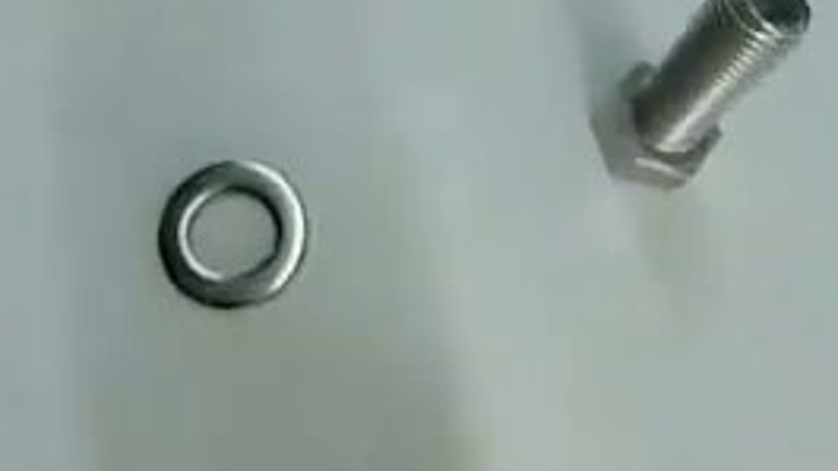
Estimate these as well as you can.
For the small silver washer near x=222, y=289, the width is 3.6 cm.
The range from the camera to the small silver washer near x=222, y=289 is 15.5 cm.
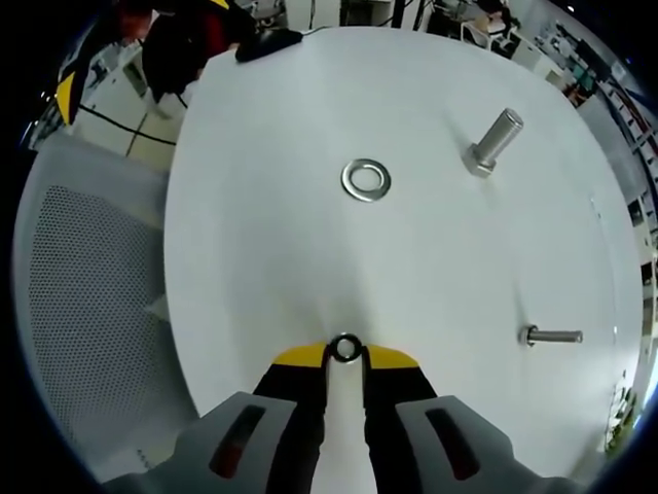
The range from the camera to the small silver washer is 14.6 cm.
